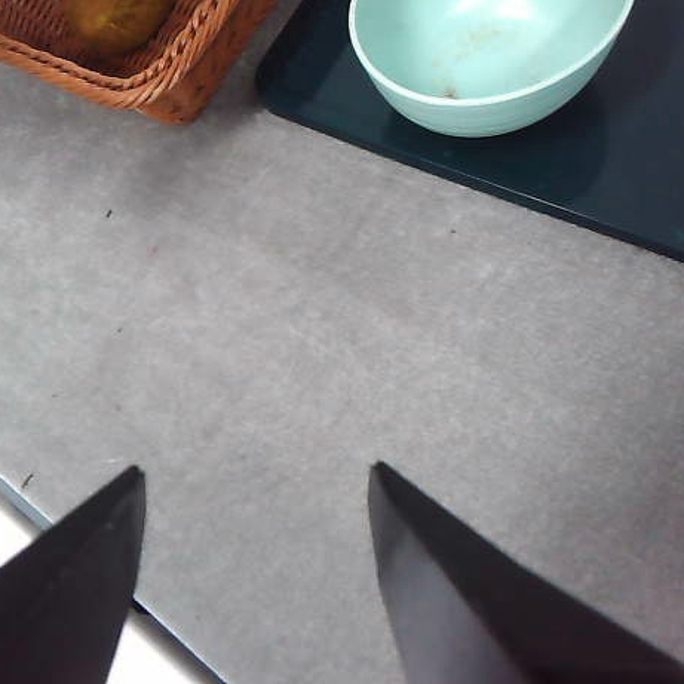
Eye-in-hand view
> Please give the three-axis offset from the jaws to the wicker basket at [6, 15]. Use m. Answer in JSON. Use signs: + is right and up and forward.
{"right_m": -0.160, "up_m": 0.102, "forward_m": 0.376}
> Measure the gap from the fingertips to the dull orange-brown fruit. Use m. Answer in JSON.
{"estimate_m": 0.348}
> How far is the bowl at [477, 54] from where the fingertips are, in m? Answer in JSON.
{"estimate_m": 0.307}
